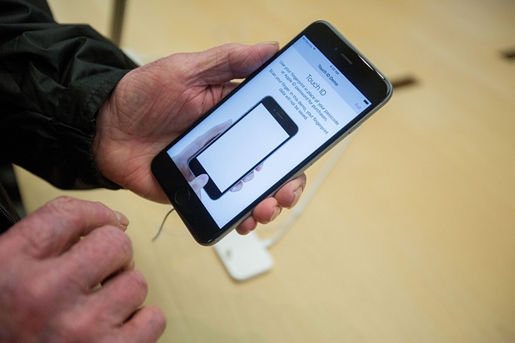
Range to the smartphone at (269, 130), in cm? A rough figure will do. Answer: Maybe 29 cm.
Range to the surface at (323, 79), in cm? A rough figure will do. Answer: Maybe 29 cm.
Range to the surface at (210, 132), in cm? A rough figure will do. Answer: Maybe 30 cm.
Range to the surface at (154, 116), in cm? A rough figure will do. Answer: Maybe 32 cm.
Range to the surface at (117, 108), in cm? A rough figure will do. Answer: Maybe 31 cm.
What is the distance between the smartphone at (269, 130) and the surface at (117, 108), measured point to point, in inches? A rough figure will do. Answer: Roughly 4 in in a straight line.
